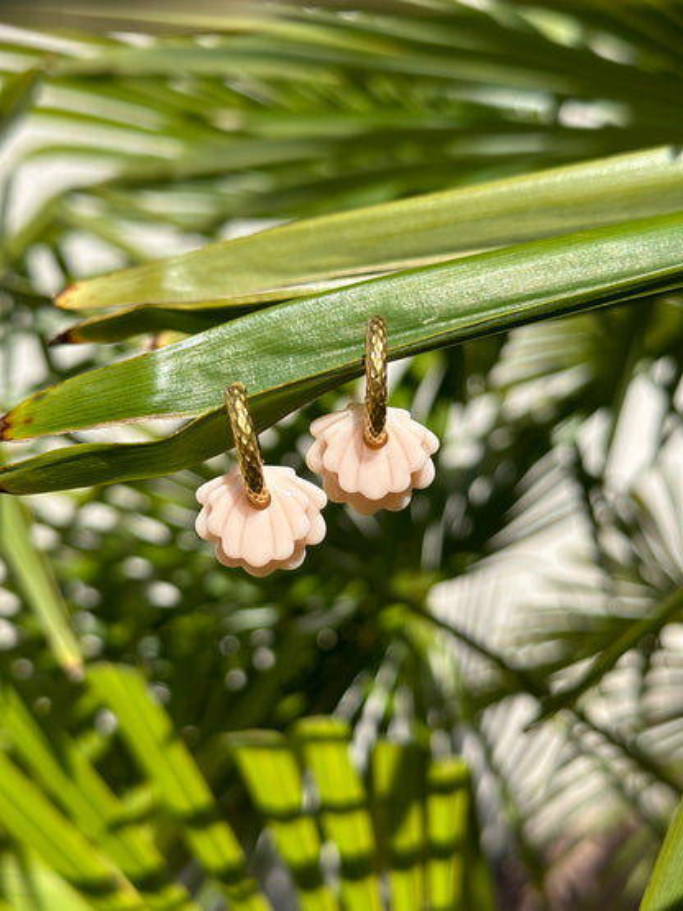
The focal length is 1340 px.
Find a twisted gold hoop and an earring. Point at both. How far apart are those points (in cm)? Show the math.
Twisted gold hoop: at (375, 383), depth ≈ 16.4 cm
Earring: at (371, 444), depth ≈ 17.6 cm
Gap in the image plane ≈ 0.7 cm
Depth gap = 17.6 - 16.4 = 1.2 cm
Total distance = √(gap in the image plane² + depth gap²) = √(0.7² + 1.2²) = 1.4 cm
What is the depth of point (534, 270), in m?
0.161
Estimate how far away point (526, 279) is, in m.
0.161
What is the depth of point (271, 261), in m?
0.193
